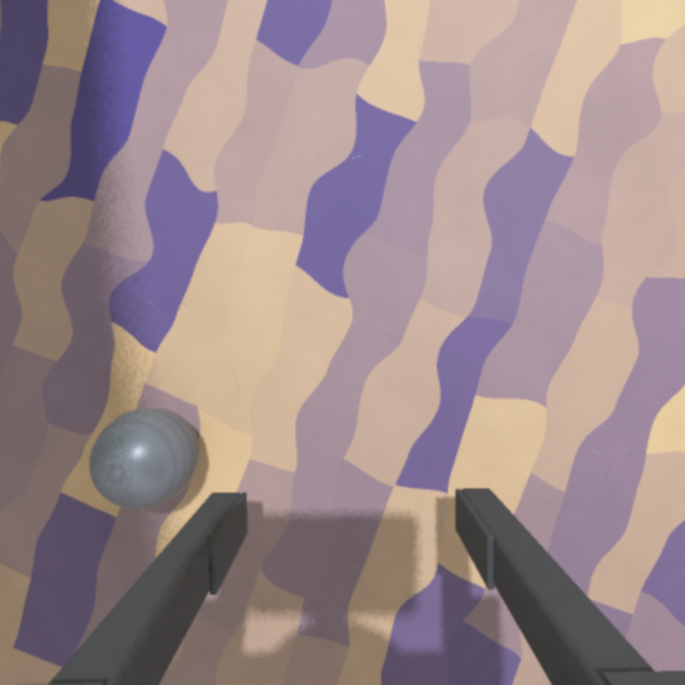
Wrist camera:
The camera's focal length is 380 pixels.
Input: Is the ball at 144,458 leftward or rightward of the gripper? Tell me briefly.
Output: Relative to my fingers, the ball at 144,458 is on my left.
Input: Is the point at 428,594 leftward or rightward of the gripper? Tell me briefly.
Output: Relative to my fingers, the point at 428,594 is on my right.
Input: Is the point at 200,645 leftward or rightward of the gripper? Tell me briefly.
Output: Relative to my fingers, the point at 200,645 is on my left.
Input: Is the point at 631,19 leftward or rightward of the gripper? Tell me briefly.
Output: Relative to my fingers, the point at 631,19 is on my right.
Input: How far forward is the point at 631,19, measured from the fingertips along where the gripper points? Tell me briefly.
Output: The along-axis distance from the fingertips to the point at 631,19 works out to 25 millimetres.
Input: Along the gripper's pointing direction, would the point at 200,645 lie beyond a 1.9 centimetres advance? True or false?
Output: True
